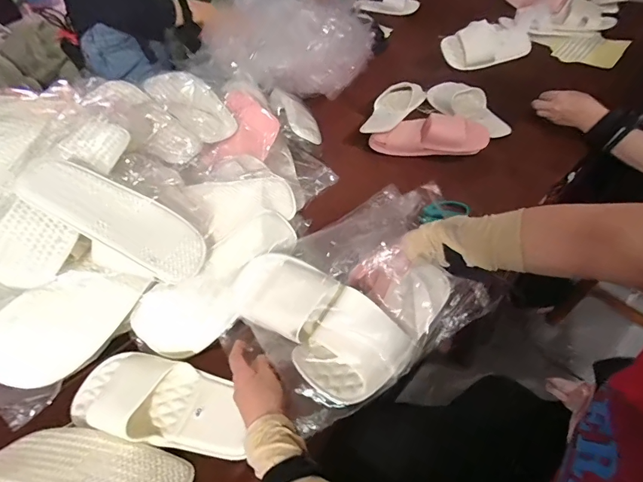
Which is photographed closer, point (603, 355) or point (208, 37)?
point (208, 37)

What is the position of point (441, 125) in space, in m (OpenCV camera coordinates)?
(0.246, -0.235, 0.778)

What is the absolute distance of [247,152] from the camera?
737mm

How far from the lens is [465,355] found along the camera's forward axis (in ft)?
4.277

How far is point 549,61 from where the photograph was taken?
3.344 ft

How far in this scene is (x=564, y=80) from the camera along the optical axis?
97.2cm

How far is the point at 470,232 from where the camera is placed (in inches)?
18.61

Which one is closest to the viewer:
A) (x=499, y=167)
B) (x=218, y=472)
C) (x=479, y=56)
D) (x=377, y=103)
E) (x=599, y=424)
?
(x=599, y=424)

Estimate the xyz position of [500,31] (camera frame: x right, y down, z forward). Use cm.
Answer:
(51.3, -59.8, 107.5)

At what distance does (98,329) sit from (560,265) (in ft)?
1.923

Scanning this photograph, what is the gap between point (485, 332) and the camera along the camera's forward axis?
4.307 ft

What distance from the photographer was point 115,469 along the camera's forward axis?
46.5cm

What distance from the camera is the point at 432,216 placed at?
68.7cm

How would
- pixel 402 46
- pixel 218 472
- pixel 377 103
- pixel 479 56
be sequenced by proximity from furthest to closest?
pixel 402 46 > pixel 479 56 > pixel 377 103 > pixel 218 472

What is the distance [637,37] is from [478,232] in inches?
41.27

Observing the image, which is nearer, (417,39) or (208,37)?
(208,37)

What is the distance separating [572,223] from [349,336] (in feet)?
0.958

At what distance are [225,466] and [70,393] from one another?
248mm

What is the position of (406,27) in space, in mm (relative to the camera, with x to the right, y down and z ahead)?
(273, -681, 1223)

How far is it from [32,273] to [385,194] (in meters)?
0.512

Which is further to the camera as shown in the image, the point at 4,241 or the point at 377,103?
the point at 377,103

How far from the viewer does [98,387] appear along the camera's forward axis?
57.0 centimetres

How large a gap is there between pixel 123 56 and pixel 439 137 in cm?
88.0
